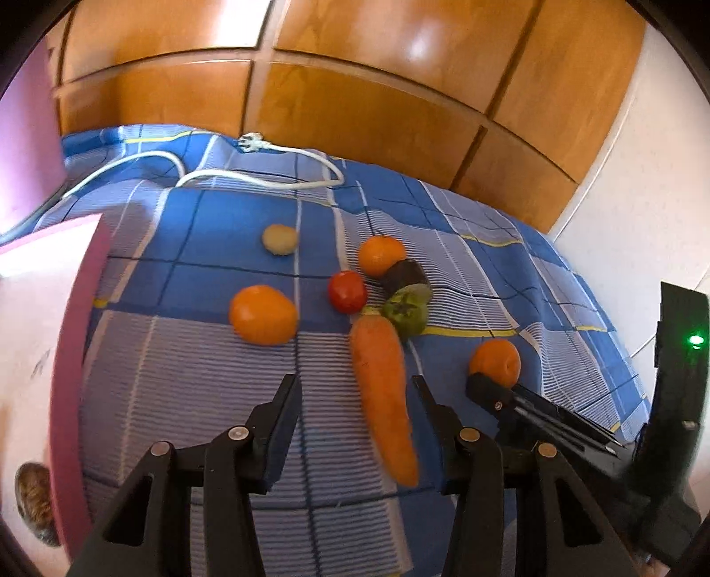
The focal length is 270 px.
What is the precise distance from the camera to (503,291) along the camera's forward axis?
0.280 m

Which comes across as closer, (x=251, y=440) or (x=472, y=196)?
(x=251, y=440)

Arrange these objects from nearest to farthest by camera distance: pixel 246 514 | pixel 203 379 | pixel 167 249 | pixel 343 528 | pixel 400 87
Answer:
pixel 246 514
pixel 343 528
pixel 203 379
pixel 167 249
pixel 400 87

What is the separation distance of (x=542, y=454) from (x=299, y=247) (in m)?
0.215

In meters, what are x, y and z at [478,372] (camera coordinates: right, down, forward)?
(0.086, 0.043, 0.169)

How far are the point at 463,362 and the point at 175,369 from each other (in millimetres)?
194

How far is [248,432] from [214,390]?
0.065m

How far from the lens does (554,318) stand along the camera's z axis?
0.290m

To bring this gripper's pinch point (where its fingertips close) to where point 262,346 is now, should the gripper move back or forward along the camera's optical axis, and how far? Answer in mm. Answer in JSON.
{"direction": "forward", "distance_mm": 23}

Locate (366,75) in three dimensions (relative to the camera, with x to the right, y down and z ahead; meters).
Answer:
(0.020, -0.343, 0.290)

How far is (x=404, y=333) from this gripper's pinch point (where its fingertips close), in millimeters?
60

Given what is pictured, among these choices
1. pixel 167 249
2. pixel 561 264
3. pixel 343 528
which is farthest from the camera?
pixel 561 264

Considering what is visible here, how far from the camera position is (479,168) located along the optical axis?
44.0cm

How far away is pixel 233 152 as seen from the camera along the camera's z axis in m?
0.304

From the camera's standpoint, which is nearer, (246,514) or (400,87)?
(246,514)

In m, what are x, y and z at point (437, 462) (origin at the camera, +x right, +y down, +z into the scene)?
(0.026, 0.047, 0.071)

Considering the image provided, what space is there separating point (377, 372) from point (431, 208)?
0.297m

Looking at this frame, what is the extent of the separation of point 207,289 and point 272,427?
125 millimetres

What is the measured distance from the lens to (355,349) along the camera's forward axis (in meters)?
0.154

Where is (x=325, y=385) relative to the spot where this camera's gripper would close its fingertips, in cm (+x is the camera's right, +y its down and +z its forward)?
(-1.5, 0.8, 1.9)

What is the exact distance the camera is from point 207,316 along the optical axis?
0.154 meters

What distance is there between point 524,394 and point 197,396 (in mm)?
210

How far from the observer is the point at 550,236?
60.5 centimetres

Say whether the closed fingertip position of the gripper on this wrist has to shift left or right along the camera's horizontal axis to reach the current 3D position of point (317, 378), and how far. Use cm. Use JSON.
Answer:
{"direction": "left", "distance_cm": 2.0}

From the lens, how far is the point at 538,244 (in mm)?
451

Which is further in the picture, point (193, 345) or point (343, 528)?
point (193, 345)

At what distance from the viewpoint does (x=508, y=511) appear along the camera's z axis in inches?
4.47
